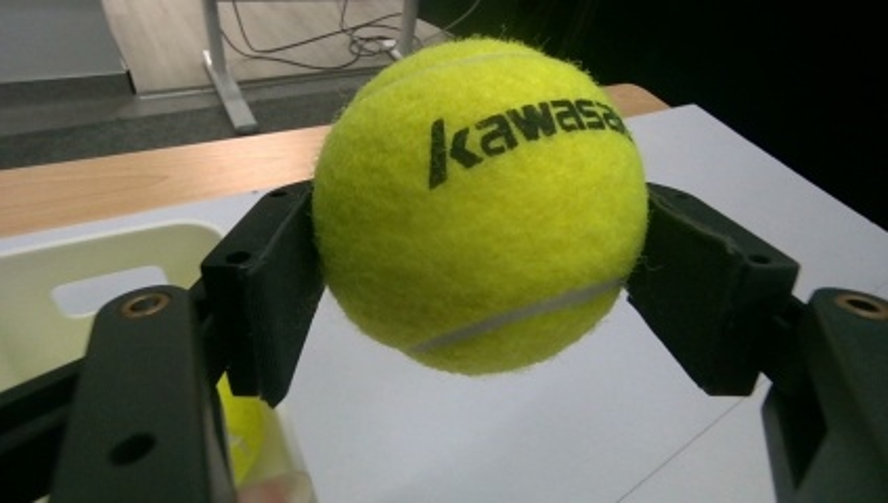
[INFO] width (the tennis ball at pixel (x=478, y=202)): 6.3 cm
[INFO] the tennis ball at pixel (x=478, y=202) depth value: 7.4 cm
